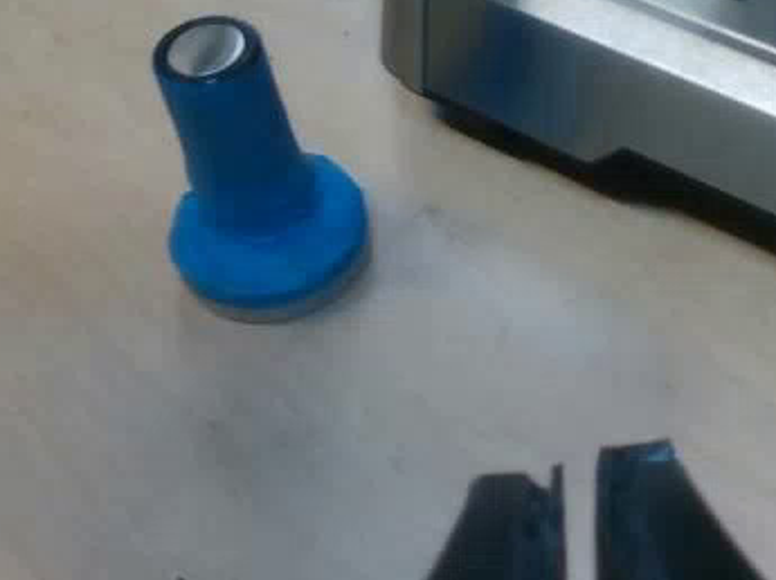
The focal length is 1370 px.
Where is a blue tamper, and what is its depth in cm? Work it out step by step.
Location: (266, 228)
Edge pixels: (154, 57), (318, 304)
Apparent span = sqrt((318 - 154)^2 + (304 - 57)^2) = 296 px
Actual span ≈ 7.4 cm
Depth = focal length * actual span / apparent span = 1370 * 7.4 / 296 = 34.2 cm
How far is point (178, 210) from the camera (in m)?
0.36
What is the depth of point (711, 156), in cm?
32.8
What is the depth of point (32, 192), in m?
0.39
